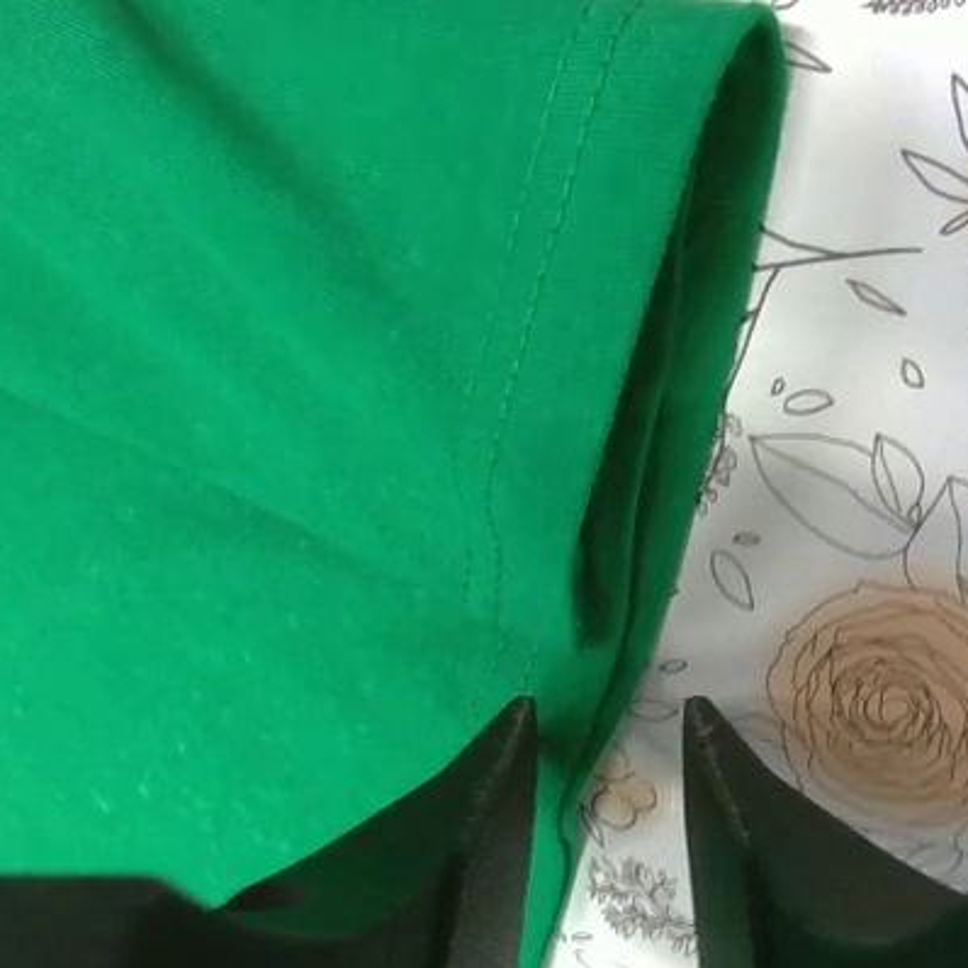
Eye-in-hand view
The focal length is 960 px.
[request] Is the target, the green fabric seen at x=288, y=339, left or right of where the fingers are?
A) right
B) left
[reply] B) left
[request] remaining TCP advance to the green fabric seen at x=288, y=339?
A) 0.10 meters
B) 0.04 meters
[reply] B) 0.04 meters
